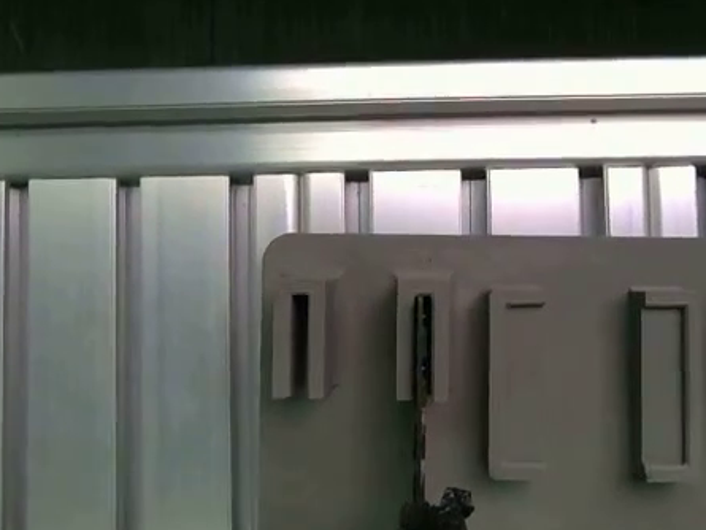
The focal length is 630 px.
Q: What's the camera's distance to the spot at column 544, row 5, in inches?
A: 39.5 inches.
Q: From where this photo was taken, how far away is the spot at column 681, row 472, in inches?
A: 7.3 inches.
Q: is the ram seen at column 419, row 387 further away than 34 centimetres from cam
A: No.
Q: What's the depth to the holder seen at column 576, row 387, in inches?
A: 7.9 inches.
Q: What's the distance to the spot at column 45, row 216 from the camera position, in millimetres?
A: 218 millimetres.
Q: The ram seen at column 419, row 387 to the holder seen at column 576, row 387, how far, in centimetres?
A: 5.7 centimetres.
